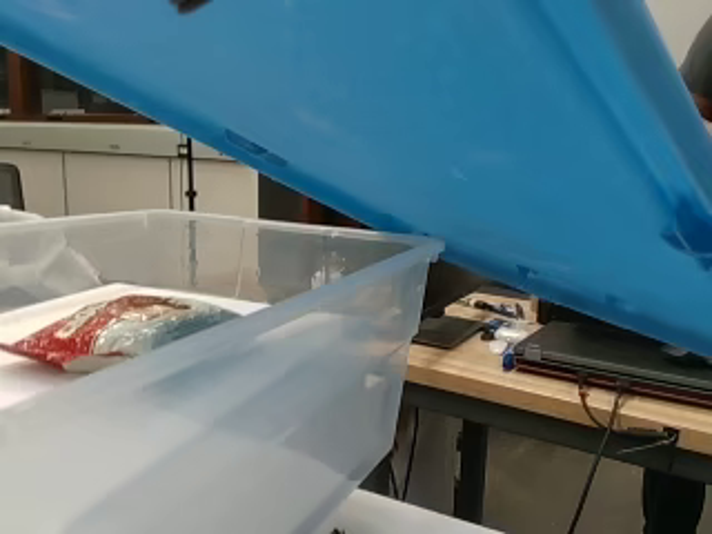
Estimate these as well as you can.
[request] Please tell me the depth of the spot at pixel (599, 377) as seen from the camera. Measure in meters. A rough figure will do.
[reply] Approx. 0.99 m.
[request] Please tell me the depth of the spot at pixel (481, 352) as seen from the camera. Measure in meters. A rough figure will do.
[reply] Approx. 1.15 m.
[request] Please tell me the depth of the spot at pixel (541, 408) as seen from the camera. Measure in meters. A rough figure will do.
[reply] Approx. 0.96 m.
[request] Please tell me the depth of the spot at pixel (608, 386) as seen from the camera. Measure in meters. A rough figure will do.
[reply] Approx. 0.98 m.
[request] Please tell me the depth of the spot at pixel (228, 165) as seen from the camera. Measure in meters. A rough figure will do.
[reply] Approx. 3.95 m.
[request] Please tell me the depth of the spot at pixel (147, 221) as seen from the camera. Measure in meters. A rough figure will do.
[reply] Approx. 0.60 m.
